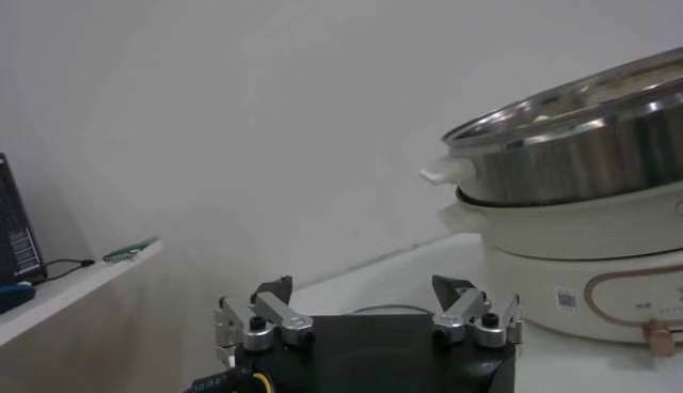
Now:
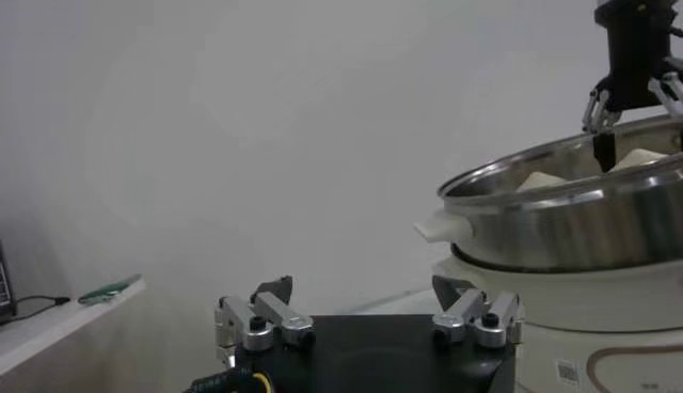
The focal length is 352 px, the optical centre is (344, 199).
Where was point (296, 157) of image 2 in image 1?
[301, 115]
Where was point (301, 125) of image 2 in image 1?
[305, 82]
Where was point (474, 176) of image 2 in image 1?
[479, 125]
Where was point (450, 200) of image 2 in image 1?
[454, 143]
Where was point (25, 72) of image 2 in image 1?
[27, 40]
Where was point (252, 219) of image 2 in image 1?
[261, 179]
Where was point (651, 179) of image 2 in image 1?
[652, 105]
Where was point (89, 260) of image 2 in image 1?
[108, 224]
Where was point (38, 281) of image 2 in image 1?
[63, 246]
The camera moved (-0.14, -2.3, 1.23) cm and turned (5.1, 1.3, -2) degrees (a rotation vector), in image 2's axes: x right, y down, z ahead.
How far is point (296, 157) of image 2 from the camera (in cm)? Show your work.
Match in image 1: (301, 115)
Lens distortion: small
With the camera's turn undone = (301, 115) rotated by (-5.1, -1.3, 2) degrees = (296, 146)
Shift in y = 146 − 157 = -11 px
Pixels from centre = 146 − 199 = -53 px
Depth = (focal length × move down − pixels from centre × move ahead) ÷ shift = (352 × (-2.3) − (-53) × 1.23) ÷ (-11) = (-809.6 − (-65.19)) ÷ (-11) = -744.41 ÷ (-11) = 67.7 cm
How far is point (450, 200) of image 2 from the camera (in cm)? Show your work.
Match in image 1: (454, 143)
Lens distortion: small
With the camera's turn undone = (454, 143) rotated by (-5.1, -1.3, 2) degrees = (446, 179)
Shift in y = 179 − 200 = -21 px
Pixels from centre = 179 − 199 = -20 px
Depth = (focal length × move down − pixels from centre × move ahead) ÷ shift = (352 × (-2.3) − (-20) × 1.23) ÷ (-21) = (-809.6 − (-24.6)) ÷ (-21) = -785 ÷ (-21) = 37.4 cm
